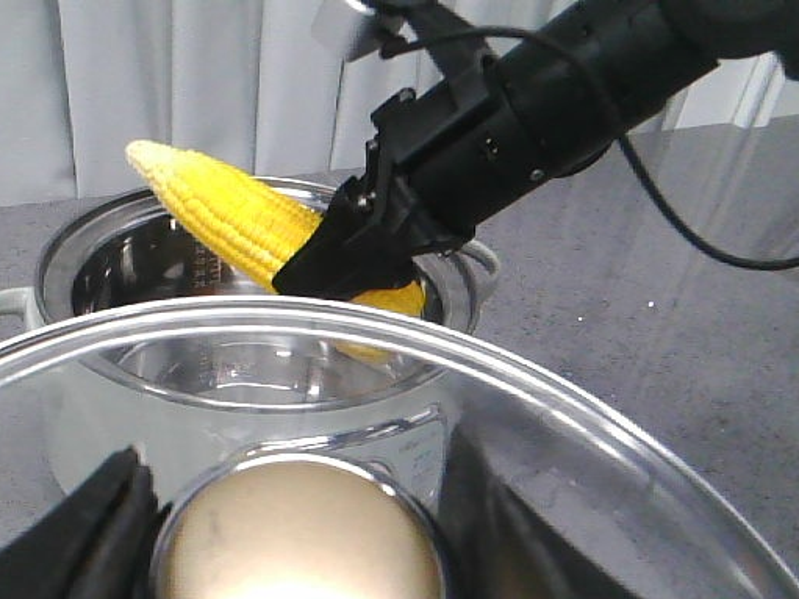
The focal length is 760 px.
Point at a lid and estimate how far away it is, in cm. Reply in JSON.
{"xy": [282, 471], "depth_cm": 11.3}
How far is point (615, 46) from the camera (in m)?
0.288
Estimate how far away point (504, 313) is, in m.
0.659
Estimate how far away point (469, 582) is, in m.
0.102
